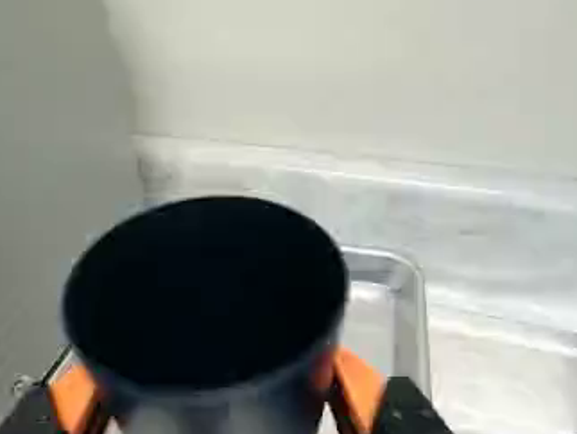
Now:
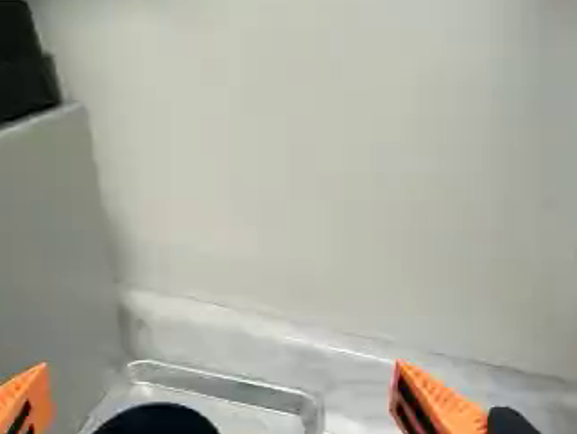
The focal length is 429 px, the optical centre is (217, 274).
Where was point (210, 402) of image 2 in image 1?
hidden
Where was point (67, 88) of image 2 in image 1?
out of view
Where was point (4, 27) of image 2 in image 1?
out of view
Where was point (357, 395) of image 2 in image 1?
[464, 251]
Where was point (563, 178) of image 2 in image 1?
out of view
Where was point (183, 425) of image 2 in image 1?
[252, 236]
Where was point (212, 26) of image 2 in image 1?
out of view
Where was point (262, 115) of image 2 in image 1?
out of view
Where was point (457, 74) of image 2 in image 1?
out of view
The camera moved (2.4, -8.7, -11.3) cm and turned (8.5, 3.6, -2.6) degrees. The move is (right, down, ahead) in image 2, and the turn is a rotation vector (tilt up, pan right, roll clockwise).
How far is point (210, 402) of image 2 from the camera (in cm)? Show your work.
Same point in image 1: hidden, so can't triangulate
Estimated depth ≈ 49.1 cm
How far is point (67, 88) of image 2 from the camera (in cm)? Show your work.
Same point in image 1: out of view, so can't triangulate
Estimated depth ≈ 41.3 cm
